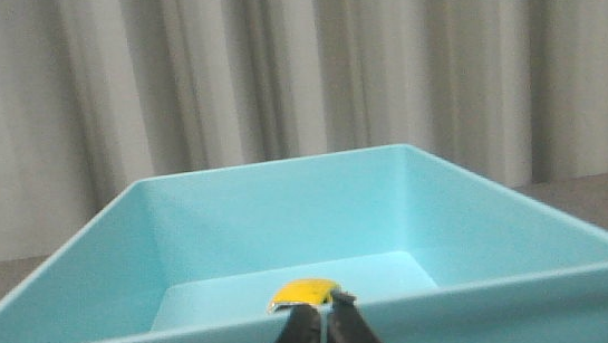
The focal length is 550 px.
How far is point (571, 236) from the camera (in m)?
0.230
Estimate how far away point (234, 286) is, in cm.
45.5
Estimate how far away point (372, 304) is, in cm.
17.6
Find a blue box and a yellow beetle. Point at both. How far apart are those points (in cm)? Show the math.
Blue box: at (494, 293), depth ~ 18.0 cm
Yellow beetle: at (314, 291), depth ~ 32.8 cm
Gap across the image ~ 6.4 cm
Depth gap = 32.8 - 18.0 = 14.8 cm
Total distance = sqrt(gap across the image**2 + depth gap**2) = sqrt(6.4**2 + 14.8**2) = 16.1 cm
